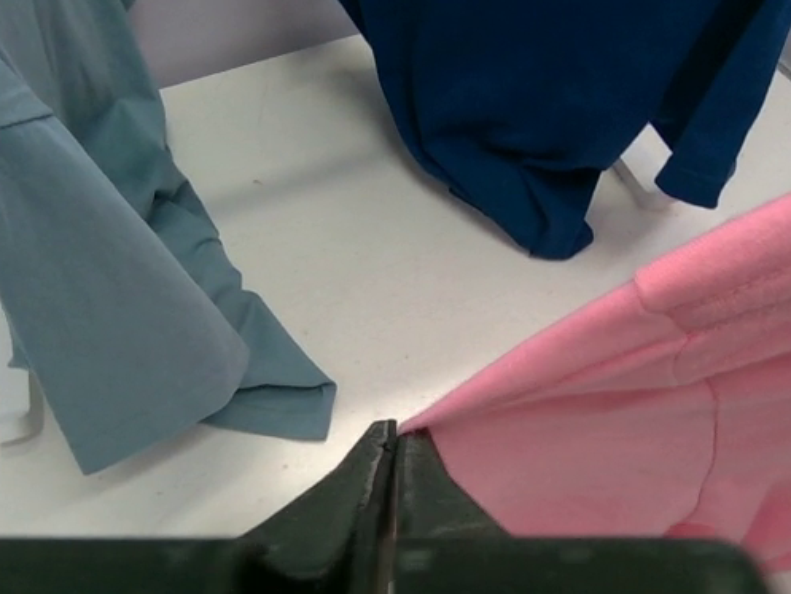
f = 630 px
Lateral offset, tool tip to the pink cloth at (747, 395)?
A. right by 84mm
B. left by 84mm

A

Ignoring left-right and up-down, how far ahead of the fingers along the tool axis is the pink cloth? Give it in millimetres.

9mm

